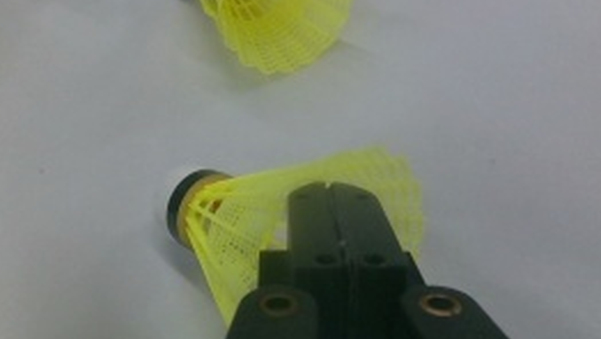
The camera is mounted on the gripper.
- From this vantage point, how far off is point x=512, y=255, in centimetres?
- I'd estimate 16.3 centimetres.
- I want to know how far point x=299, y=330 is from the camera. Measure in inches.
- Looks like 2.6 inches.
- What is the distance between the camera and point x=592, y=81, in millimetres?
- Roughly 215 millimetres from the viewpoint.
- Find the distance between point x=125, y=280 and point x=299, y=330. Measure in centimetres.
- I get 11.0 centimetres.
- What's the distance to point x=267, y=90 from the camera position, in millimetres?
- It's 220 millimetres away.
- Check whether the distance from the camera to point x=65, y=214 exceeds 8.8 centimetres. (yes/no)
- Yes.
